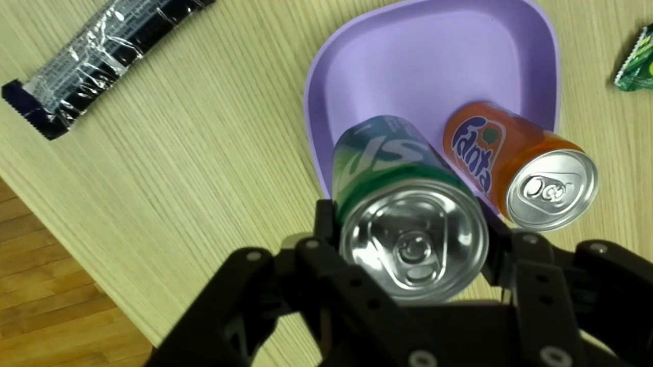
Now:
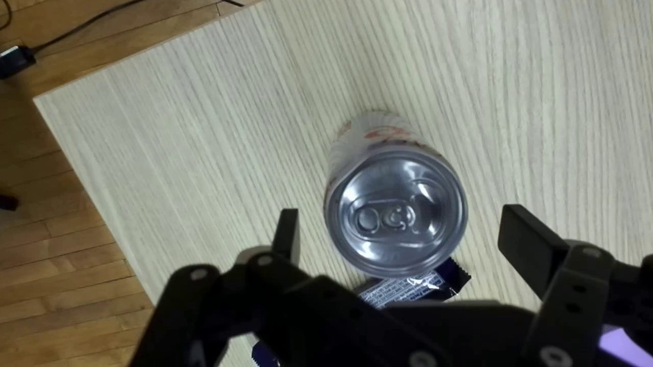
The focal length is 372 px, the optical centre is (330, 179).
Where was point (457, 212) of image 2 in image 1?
moved
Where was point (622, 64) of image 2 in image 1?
out of view
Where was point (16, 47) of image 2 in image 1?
out of view
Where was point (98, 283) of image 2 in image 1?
[11, 198]
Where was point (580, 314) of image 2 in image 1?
on the gripper
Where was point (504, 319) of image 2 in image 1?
on the gripper
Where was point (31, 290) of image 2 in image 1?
out of view
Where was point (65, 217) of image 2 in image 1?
out of view
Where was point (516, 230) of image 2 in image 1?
on the gripper
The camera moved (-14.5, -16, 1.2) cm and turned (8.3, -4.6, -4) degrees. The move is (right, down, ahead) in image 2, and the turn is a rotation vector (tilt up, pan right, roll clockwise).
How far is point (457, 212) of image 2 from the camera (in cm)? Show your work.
Match in image 1: it moved, so can't triangulate
Depth by eye ≈ 14.1 cm
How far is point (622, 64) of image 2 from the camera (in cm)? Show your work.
Match in image 1: out of view, so can't triangulate
Depth by eye ≈ 22.0 cm
